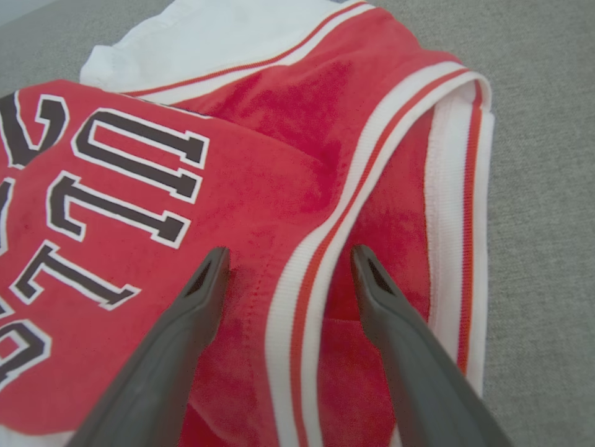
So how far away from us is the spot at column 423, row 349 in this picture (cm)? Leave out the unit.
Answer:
6.7
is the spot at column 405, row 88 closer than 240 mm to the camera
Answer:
yes
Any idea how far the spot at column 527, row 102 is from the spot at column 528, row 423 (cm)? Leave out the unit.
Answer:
13.2
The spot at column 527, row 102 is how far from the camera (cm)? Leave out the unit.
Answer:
13.4
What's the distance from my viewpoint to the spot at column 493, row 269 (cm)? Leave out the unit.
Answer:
11.4
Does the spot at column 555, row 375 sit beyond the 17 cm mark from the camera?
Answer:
no
